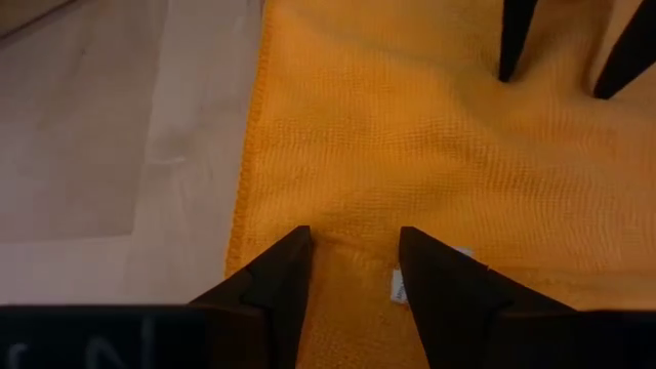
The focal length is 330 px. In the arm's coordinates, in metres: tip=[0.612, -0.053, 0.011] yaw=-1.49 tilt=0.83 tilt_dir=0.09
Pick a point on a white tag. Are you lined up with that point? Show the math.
White tag: at (395, 288)
Where the gripper would land if lowered vertically: (361, 245)
Error right in the picture: about 0.010 m
Error up in the picture: about -0.014 m
Picture right, in the arm's axes = (cos(yaw), sin(yaw)) = (cos(-1.49), sin(-1.49)) = (0.081, -0.997)
Picture up, in the arm's axes = (-sin(yaw), cos(yaw)) = (0.997, 0.081)
Move = error right * picture right + error up * picture up = 0.010 * (0.081, -0.997) + (-0.014) * (0.997, 0.081) = (-0.013, -0.011) m
Goal = tip + move = (0.612, -0.053) + (-0.013, -0.011) = (0.599, -0.064) m
Distance to move = sqrt((-0.013)^2 + (-0.011)^2) = 0.017 m
Lined up (within 0.02 m)? 0.017 < 0.02, so yes
